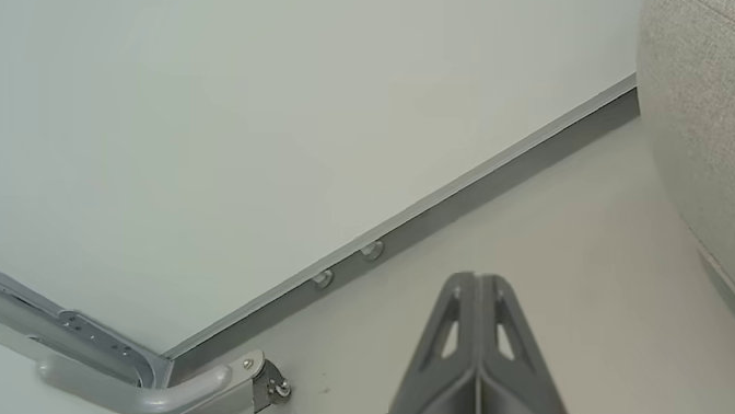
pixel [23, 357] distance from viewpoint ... 727 mm
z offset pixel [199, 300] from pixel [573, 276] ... 256 mm
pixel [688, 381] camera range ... 443 mm
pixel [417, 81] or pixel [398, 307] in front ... pixel [417, 81]
